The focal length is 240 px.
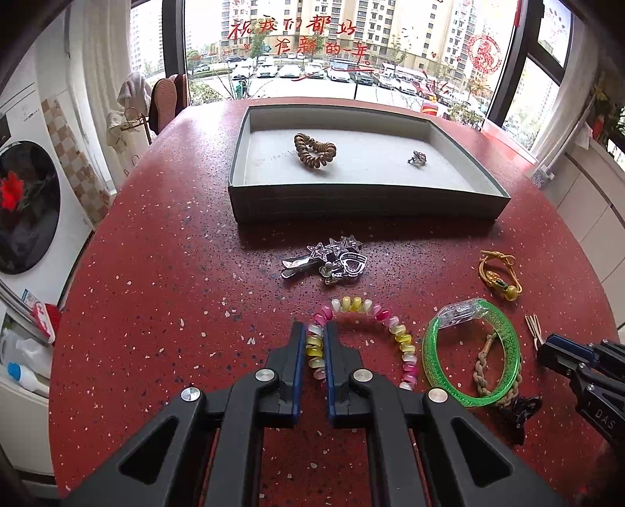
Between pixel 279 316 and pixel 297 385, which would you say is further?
pixel 279 316

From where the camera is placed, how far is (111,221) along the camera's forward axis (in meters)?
0.177

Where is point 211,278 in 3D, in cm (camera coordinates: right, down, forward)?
(-7.0, 0.8, 15.2)

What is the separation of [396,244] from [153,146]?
357mm

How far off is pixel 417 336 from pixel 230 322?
116mm

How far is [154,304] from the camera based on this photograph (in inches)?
5.33

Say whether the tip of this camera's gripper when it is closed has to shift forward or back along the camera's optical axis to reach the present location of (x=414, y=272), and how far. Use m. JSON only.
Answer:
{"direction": "forward", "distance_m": 0.038}

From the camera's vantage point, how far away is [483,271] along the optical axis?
0.177 m

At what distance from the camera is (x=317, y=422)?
0.107 meters

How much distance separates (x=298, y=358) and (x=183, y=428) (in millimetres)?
53

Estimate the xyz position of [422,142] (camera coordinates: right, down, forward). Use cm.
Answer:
(17.1, -19.8, 32.1)

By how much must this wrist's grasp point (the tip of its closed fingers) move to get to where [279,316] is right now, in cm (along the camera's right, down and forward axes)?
(-2.1, -0.5, 1.0)

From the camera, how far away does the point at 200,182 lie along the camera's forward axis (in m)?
0.214

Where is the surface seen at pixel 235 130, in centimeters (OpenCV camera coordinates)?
(-11.5, -19.7, 29.4)

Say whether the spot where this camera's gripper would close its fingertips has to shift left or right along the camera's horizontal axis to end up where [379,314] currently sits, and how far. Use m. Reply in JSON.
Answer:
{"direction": "right", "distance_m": 0.038}

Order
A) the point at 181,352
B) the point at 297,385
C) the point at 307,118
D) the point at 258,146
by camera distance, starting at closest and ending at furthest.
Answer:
the point at 297,385, the point at 181,352, the point at 258,146, the point at 307,118

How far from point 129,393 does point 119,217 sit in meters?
0.172

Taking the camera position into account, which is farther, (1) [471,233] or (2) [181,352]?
(1) [471,233]

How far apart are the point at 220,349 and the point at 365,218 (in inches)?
5.88

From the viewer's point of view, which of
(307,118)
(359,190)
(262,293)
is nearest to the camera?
(262,293)

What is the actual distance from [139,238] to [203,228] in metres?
0.063

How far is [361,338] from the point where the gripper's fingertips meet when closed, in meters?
0.030

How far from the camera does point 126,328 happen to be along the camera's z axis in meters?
0.122

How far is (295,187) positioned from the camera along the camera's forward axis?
6.35 inches

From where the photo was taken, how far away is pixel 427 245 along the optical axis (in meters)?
0.187

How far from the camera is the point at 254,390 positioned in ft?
0.232

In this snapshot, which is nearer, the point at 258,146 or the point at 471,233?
the point at 471,233
